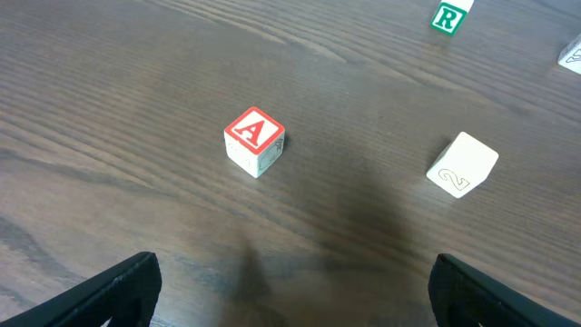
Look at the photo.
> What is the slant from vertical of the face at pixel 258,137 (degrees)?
89
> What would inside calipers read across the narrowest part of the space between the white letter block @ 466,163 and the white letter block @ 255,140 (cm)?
11
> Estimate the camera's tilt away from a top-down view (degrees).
31
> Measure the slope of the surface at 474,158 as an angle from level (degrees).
5
